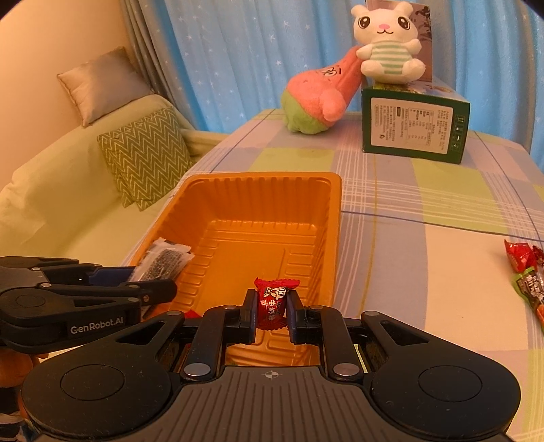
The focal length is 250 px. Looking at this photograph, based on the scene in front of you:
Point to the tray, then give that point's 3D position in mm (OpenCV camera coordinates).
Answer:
(309, 243), at (47, 11, 315)

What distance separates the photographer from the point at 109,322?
0.361 ft

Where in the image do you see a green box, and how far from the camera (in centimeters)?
(415,131), 37.4 centimeters

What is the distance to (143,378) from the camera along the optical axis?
4.9 centimetres

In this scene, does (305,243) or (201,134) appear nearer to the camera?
(305,243)

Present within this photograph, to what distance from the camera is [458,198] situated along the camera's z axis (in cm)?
31.9

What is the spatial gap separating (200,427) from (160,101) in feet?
4.75

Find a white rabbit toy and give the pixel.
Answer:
(387,44)

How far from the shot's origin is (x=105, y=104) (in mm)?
947

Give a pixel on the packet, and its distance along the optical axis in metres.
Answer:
[163, 260], 0.208 metres

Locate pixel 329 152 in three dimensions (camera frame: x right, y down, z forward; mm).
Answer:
(112, -158, 460)

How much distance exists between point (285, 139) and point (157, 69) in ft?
3.70

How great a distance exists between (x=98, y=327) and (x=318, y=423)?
4.61 inches

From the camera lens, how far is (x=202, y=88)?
111.1 cm

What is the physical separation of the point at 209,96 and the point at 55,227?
100.7 centimetres

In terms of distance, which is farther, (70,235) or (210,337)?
(70,235)

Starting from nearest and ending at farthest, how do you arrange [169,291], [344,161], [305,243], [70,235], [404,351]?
[404,351] → [169,291] → [305,243] → [344,161] → [70,235]

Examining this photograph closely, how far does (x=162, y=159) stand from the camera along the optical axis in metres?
1.07

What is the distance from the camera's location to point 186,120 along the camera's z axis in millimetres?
1270

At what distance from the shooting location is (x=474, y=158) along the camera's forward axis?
1.264ft

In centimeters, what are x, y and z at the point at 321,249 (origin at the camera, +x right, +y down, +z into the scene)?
(4.9, 1.4, 24.2)

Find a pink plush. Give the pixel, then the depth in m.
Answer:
(316, 99), 0.455 m

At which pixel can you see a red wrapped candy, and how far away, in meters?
(273, 300), 0.132 meters
